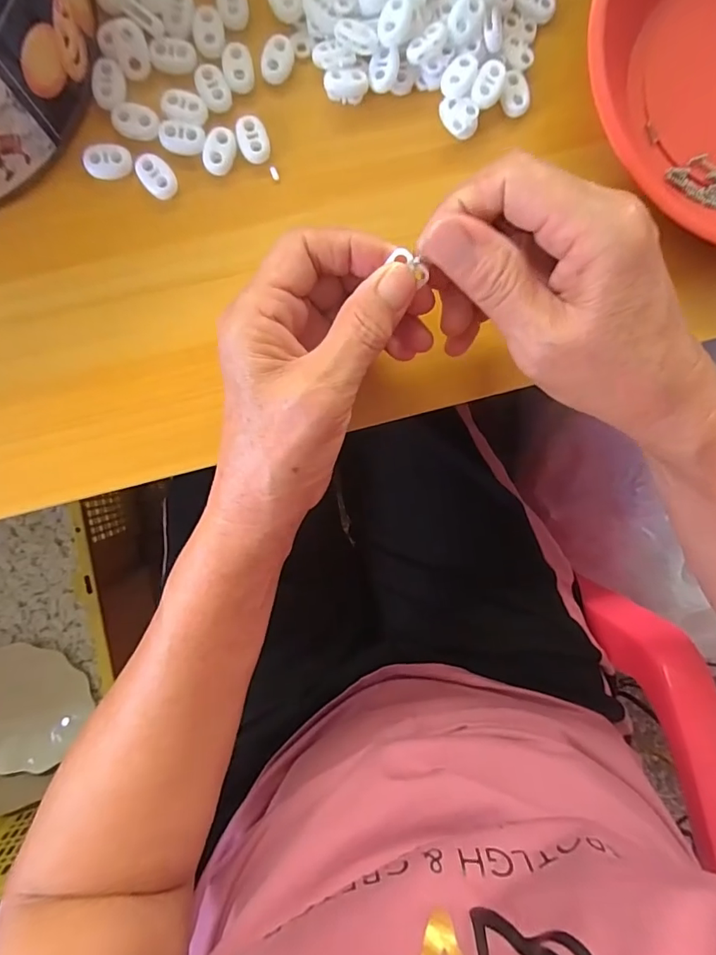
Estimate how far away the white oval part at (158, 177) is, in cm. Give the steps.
Opposite edges: (139, 156), (173, 197)
True size ≈ 2.7 cm
Apparent size = sqrt((173 - 139)^2 + (197 - 156)^2) = 53 px
Focal length ≈ 490 px
Distance = focal length * true size / apparent size = 490 * 2.7 / 53 = 25.0 cm
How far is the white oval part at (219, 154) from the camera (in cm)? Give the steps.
Opposite edges: (219, 126), (219, 177)
True size ≈ 2.6 cm
Apparent size = 177 - 126 = 51 px
Distance = focal length * true size / apparent size = 490 * 2.6 / 51 = 25.0 cm
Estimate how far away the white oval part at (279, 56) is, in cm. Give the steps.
Opposite edges: (282, 34), (272, 85)
True size ≈ 2.7 cm
Apparent size = sqrt((282 - 272)^2 + (85 - 34)^2) = 52 px
Distance = focal length * true size / apparent size = 490 * 2.7 / 52 = 25.4 cm
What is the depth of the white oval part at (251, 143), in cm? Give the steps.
Opposite edges: (245, 115), (261, 165)
True size ≈ 2.7 cm
Apparent size = sqrt((261 - 245)^2 + (165 - 115)^2) = 52 px
Distance = focal length * true size / apparent size = 490 * 2.7 / 52 = 25.4 cm
